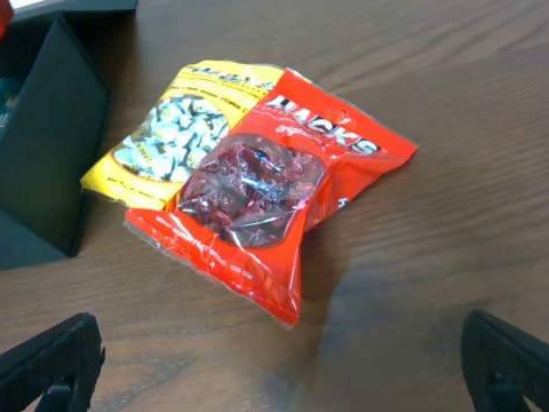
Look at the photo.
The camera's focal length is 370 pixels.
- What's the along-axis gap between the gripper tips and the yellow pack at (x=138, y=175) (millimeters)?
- about 168 mm
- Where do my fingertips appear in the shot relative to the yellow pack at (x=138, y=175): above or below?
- below
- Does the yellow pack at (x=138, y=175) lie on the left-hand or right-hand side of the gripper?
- left
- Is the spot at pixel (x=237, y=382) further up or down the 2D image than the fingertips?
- down
